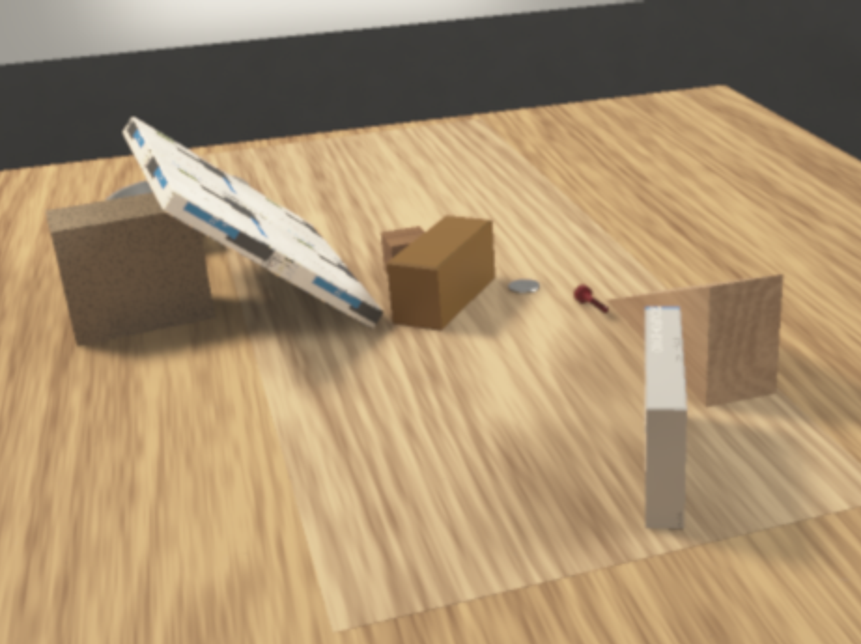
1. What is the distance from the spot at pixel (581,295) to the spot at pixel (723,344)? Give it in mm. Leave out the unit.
150
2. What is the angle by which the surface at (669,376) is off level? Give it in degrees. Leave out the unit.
0
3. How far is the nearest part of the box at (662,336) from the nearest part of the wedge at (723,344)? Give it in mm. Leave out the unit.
16
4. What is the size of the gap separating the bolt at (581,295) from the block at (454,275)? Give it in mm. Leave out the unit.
62
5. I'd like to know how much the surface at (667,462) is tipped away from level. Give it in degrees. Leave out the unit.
90
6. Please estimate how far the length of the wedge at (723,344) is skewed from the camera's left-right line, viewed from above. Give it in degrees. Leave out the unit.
77
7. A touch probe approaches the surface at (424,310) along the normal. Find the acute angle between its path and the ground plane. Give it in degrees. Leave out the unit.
0
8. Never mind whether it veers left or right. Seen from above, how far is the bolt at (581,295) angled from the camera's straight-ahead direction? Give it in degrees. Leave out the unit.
21
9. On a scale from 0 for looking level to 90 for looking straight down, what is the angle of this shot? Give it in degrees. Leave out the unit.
25
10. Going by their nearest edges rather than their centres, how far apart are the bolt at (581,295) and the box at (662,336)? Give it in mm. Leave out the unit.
116
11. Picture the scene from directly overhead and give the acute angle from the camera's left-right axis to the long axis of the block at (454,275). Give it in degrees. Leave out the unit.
64
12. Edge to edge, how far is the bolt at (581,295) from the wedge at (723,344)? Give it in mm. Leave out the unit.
8
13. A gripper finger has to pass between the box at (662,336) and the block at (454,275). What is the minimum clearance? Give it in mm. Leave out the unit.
154
